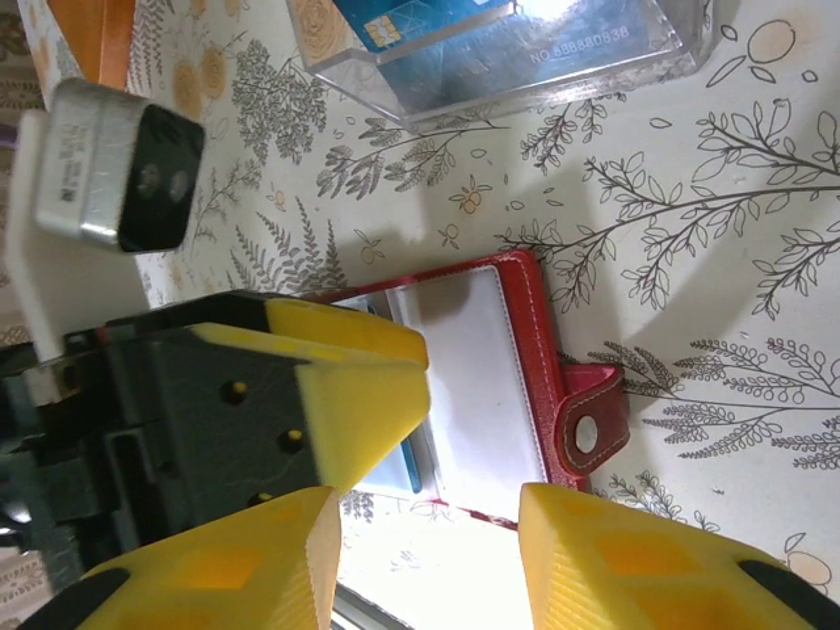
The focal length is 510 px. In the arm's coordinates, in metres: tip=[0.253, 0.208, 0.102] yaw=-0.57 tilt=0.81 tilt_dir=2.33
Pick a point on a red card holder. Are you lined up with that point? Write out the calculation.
Red card holder: pixel (599, 403)
Spot straight below the gripper: (583, 412)
Gap right in the picture ≈ -0.003 m
Gap up in the picture ≈ -0.003 m
Picture right, in the arm's axes = (cos(yaw), sin(yaw)) = (cos(-0.57), sin(-0.57)) = (0.842, -0.540)
Picture up, in the arm's axes = (-sin(yaw), cos(yaw)) = (0.540, 0.842)
Move = gap right × picture right + gap up × picture up = -0.003 × (0.842, -0.540) + (-0.003) × (0.540, 0.842) = (-0.004, -0.001) m
New position = tip + move = (0.253, 0.208) + (-0.004, -0.001) = (0.249, 0.207) m
Length of the move = √((-0.004)² + (-0.001)²) = 0.004 m
Lined up (within 0.02 m)? 0.004 < 0.02, so yes
